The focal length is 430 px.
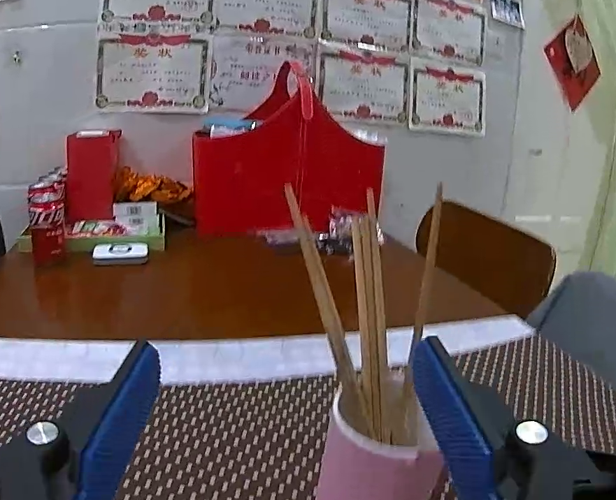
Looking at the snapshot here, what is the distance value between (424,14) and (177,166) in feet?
2.624

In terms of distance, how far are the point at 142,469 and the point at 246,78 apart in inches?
35.70

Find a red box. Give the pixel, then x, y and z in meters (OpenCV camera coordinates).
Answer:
[94,174], at (-0.445, -0.157, 0.809)

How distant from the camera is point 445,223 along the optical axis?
1.038m

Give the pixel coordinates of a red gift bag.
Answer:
(285, 174)

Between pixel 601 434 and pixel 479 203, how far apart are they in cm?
106.3

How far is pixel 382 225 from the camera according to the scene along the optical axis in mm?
1232

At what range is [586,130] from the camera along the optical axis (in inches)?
61.00

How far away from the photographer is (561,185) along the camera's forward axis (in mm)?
1587

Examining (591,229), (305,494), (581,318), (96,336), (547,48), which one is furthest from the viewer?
(591,229)

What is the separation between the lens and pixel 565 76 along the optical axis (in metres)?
1.421

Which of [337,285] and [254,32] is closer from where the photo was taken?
[337,285]

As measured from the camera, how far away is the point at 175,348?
0.465 meters

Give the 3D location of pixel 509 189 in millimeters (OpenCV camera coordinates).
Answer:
(695, -202, 1358)

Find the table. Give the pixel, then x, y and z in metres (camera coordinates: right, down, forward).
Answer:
(211, 285), at (-0.147, 0.056, 0.647)

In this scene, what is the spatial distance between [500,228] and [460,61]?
565 mm

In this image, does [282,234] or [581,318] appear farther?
[282,234]

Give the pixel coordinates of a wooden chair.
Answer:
(487, 258)

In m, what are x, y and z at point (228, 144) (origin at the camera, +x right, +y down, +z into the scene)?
(-0.157, -0.210, 0.827)

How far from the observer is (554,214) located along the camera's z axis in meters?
1.628

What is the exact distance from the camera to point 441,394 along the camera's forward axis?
0.097 meters
